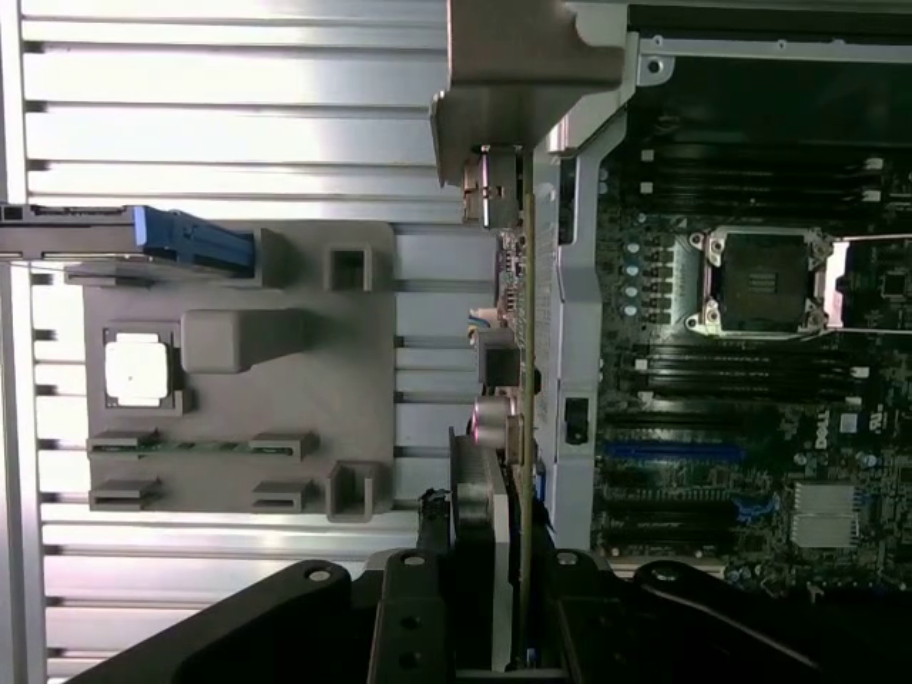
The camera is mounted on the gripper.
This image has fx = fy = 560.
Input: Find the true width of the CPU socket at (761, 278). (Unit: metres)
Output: About 0.082 metres.
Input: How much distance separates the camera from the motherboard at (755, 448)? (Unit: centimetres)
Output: About 38.5 centimetres.
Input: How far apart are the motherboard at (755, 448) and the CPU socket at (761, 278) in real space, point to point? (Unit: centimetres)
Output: About 11.6 centimetres.
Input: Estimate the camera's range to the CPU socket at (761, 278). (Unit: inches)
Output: About 14.7 inches.
